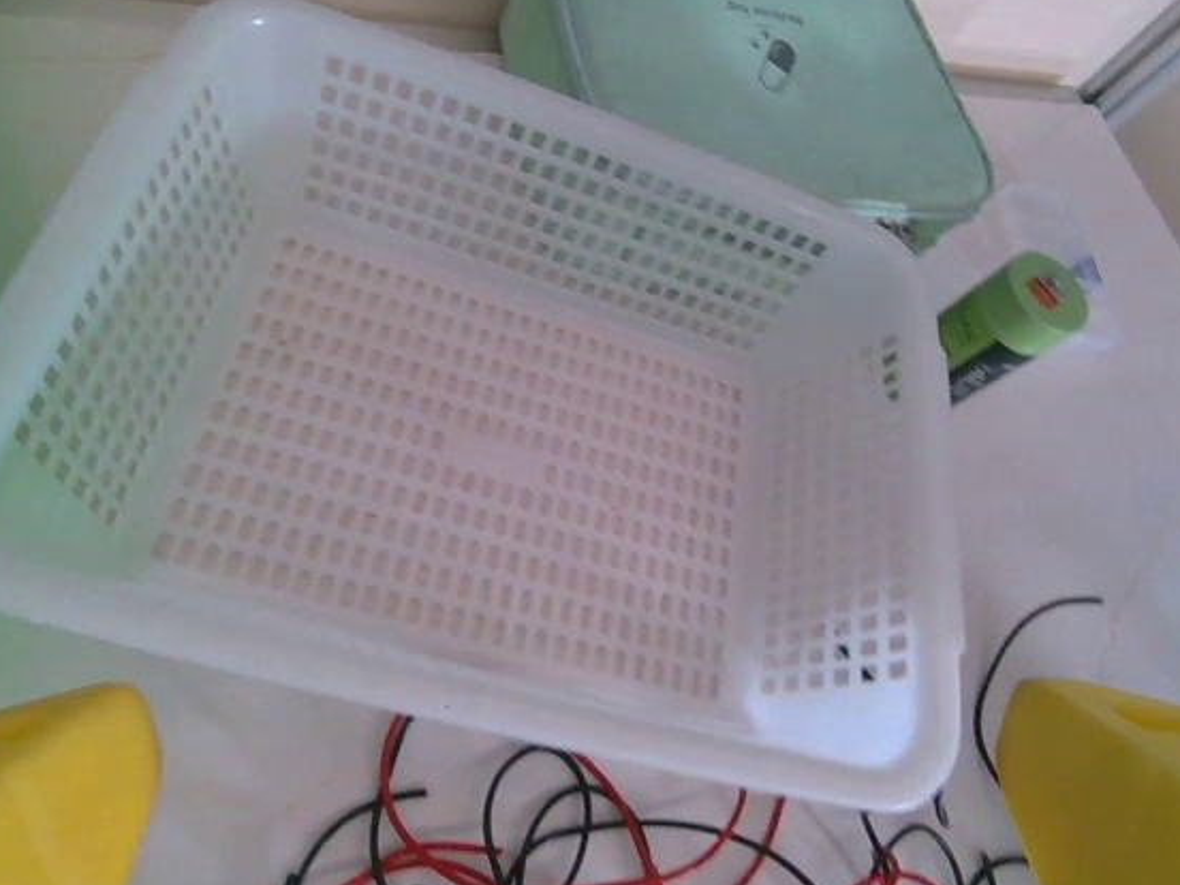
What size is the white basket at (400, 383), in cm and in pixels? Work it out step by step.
Actual size ~ 35.1 cm
Edge pixels: (20, 272), (952, 519)
Size in pixels = sqrt((952 - 20)**2 + (519 - 272)**2) = 964 px
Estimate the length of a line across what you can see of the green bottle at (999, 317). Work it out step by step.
Actual size ~ 4.7 cm
Edge pixels: (979, 285), (1028, 361)
Size in pixels = sqrt((1028 - 979)**2 + (361 - 285)**2) = 90 px
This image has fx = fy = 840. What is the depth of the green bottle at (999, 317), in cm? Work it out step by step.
Depth = focal length * actual size / size in pixels = 840 * 4.7 / 90 = 43.9 cm
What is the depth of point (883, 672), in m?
0.325
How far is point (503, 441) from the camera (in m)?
0.402
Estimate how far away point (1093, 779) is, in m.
0.078
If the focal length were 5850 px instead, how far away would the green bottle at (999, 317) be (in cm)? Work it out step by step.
Depth = focal length * actual size / size in pixels = 5850 * 4.7 / 90 = 305.5 cm
